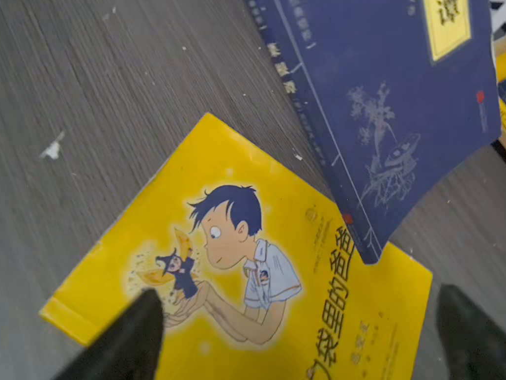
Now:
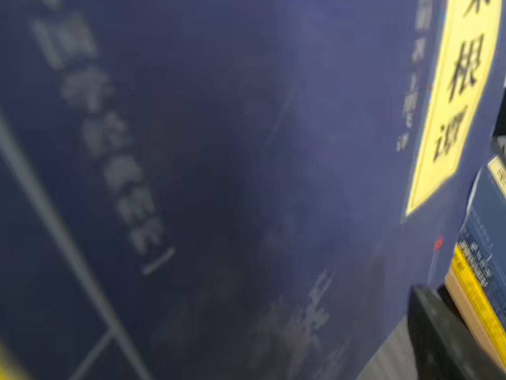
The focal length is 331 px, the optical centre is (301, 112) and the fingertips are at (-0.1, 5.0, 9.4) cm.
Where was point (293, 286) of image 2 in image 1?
[367, 82]
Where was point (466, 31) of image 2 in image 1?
out of view
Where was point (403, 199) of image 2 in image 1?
[426, 47]
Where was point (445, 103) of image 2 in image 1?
out of view
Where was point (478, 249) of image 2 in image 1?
out of view
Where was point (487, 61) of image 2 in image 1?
out of view
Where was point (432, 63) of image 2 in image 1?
out of view
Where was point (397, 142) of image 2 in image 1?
[407, 10]
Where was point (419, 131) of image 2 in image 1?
[421, 4]
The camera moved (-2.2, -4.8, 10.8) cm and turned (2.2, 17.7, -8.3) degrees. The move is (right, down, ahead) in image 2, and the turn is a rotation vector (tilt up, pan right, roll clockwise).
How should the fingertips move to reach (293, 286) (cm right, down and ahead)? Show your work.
Same point in image 1: (367, 82)
Lens distortion: small, but non-square pixels can throw off triangulation
Estimated depth ≈ 7.6 cm
Right of the camera ≈ -0.2 cm
Down from the camera ≈ 3.8 cm
From the fingertips = (right, down, depth) - fingertips = (-0.2, 3.8, 7.6) - (-0.1, 5.0, 9.4) = (-0.1, -1.2, -1.8) cm
Between the fingers? no
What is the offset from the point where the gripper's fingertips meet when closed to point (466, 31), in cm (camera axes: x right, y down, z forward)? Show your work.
Same point in image 1: out of view, so can't triangulate
Estimated depth ≈ 9.0 cm
Right of the camera = (x - centre x) · depth / focal length = (466 - 301) · 9.0 / 331 = 4.5 cm
Down from the camera = (y - centre y) · depth / focal length = (31 - 112) · 9.0 / 331 = -2.2 cm
From the fingertips = (right, down, depth) - fingertips = (4.5, -2.2, 9.0) - (-0.1, 5.0, 9.4) = (4.6, -7.2, -0.4) cm
Between the fingers? no
